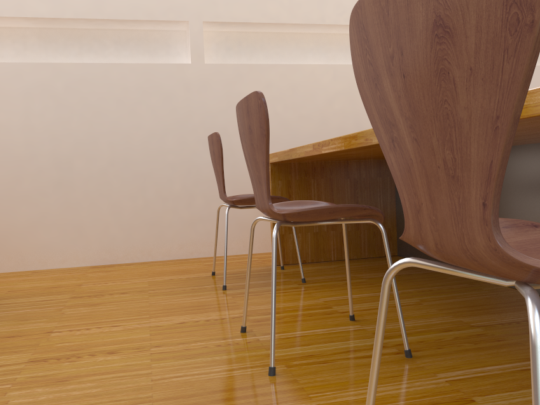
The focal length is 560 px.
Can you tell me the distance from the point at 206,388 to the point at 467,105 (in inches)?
39.1

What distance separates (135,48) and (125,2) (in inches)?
12.4

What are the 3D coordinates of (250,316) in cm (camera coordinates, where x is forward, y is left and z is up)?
(196, 7, -39)

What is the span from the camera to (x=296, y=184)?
3.07 meters

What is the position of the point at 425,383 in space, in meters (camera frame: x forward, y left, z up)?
(1.25, -0.35, -0.40)

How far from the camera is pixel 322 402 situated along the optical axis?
1178 mm

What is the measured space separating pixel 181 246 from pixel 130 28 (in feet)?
4.66

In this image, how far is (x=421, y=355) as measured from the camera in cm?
145

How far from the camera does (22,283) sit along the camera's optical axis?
113 inches

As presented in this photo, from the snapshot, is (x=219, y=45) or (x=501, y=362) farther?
(x=219, y=45)

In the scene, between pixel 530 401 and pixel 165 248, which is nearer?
pixel 530 401

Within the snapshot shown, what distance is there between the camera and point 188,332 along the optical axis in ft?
5.85

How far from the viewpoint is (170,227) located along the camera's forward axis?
351cm

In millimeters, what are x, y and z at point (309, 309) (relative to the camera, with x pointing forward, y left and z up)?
(2006, -141, -383)

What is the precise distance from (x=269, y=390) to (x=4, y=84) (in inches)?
109

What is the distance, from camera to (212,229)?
3566 mm

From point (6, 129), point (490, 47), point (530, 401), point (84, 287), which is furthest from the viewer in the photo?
point (6, 129)

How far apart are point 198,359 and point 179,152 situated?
7.08 ft

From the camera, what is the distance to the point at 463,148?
1.73 feet

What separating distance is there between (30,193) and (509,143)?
10.7 ft

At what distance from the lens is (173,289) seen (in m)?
2.52

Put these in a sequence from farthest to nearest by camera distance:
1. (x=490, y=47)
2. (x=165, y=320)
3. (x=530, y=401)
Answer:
(x=165, y=320), (x=530, y=401), (x=490, y=47)

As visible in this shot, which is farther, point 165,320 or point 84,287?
point 84,287
